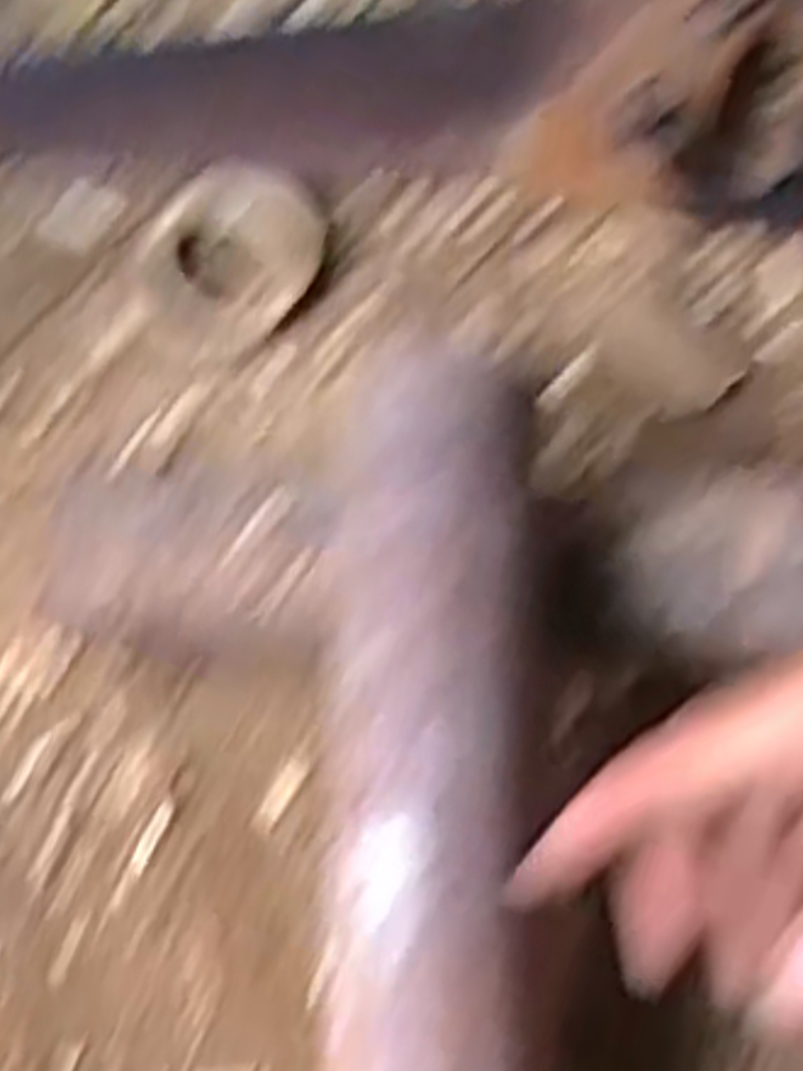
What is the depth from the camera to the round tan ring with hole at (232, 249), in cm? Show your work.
Edge pixels: (305, 184), (162, 328)
True size across the view ≈ 8.2 cm
Size in the image = sqrt((305 - 162)^2 + (328 - 184)^2) = 203 px
Focal length ≈ 1600 px
Depth = focal length * true size / size in the image = 1600 * 8.2 / 203 = 64.6 cm
